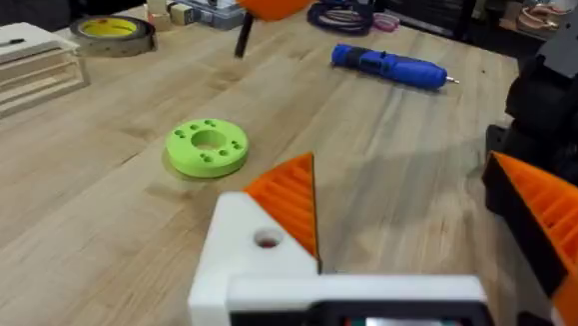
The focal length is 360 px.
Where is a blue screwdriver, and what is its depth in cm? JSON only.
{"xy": [411, 71], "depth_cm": 62.6}
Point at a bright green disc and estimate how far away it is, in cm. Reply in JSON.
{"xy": [207, 144], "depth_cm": 42.7}
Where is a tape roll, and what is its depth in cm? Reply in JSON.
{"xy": [112, 36], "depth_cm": 55.0}
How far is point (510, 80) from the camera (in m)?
0.755
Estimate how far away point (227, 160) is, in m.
0.386
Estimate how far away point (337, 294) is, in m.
0.100
